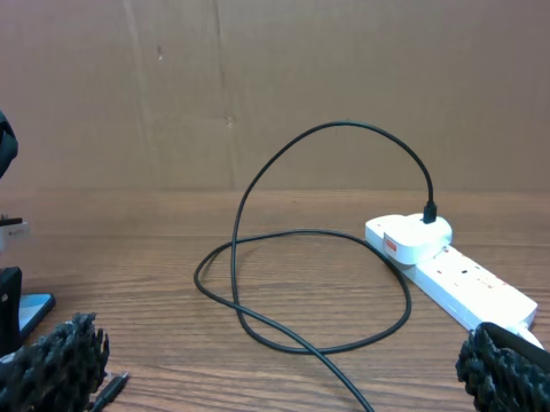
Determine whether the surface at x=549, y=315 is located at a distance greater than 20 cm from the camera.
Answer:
yes
